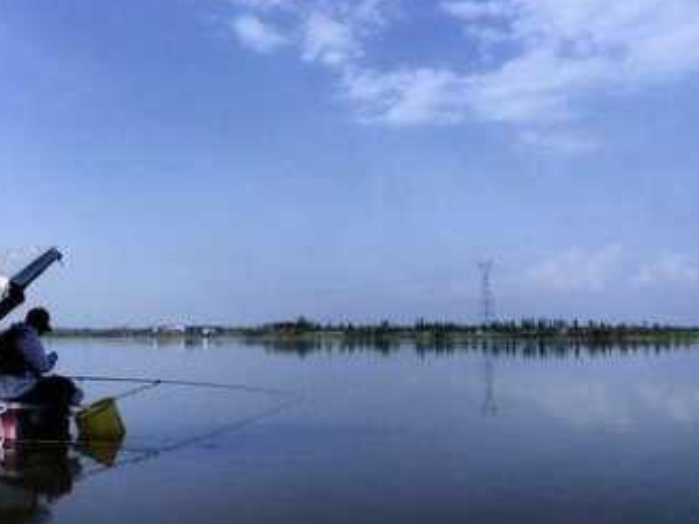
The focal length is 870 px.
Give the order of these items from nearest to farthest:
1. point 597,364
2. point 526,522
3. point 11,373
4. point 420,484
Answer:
1. point 526,522
2. point 420,484
3. point 11,373
4. point 597,364

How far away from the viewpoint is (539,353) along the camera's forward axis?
5942cm

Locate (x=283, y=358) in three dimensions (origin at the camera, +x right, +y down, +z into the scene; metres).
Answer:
(-4.36, 6.28, 56.60)

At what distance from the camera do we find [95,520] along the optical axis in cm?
924

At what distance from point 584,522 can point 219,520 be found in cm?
377

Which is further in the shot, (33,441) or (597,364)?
(597,364)

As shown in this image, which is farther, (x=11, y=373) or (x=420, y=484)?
(x=11, y=373)

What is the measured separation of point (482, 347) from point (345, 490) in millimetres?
69108

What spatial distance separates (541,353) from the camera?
59.4 metres

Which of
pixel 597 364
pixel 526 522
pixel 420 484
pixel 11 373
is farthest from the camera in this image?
pixel 597 364

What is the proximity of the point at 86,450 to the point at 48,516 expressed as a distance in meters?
4.81

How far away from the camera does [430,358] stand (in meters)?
53.5

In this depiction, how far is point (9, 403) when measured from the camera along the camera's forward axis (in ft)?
44.6

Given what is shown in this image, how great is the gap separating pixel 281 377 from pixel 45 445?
20779mm

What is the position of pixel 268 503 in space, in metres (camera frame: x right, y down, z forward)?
(-0.96, 2.82, 10.19)

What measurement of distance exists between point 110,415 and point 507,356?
43506 mm

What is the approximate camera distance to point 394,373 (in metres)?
36.7

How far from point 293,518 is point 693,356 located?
51.6m

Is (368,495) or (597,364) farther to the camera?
(597,364)

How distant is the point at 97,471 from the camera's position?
486 inches

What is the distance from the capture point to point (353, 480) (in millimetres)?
11765

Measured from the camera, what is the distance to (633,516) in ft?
31.7

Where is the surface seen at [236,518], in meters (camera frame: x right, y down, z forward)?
(-1.23, 2.76, 9.36)
